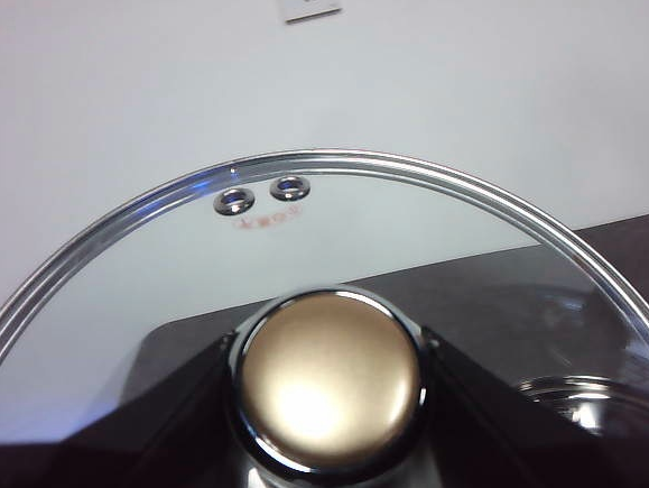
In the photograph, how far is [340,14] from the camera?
74.6 centimetres

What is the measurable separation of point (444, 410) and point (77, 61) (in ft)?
2.598

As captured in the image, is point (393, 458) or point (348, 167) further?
point (348, 167)

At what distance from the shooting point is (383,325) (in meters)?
0.105

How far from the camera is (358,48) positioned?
77.1 cm

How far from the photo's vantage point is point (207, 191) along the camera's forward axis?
0.722 ft

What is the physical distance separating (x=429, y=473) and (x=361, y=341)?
3.4cm

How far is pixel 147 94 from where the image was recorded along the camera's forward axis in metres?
0.765

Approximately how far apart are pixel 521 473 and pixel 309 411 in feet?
0.123

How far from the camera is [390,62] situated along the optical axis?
2.573 feet

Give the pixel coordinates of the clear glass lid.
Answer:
(299, 229)

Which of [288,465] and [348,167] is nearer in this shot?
[288,465]

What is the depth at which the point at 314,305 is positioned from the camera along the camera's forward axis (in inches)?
4.22

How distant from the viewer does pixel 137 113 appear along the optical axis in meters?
0.775

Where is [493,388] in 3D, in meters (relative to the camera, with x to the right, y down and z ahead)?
(0.032, 0.027, 0.096)

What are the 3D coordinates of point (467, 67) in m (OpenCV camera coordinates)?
(0.225, -0.277, 0.799)

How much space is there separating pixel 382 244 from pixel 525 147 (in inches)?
12.23

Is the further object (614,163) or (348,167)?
(614,163)
